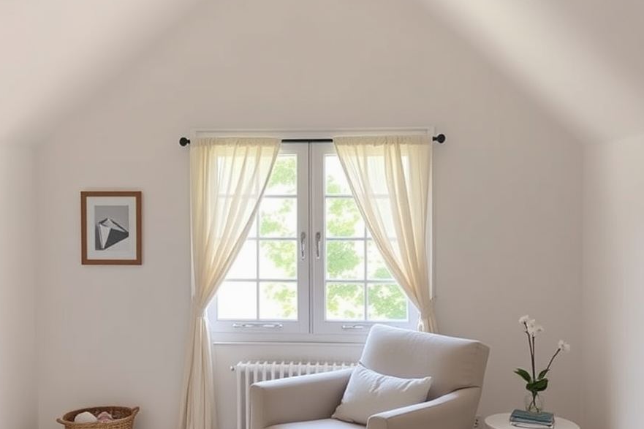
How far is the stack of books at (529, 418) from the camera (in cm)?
397.9
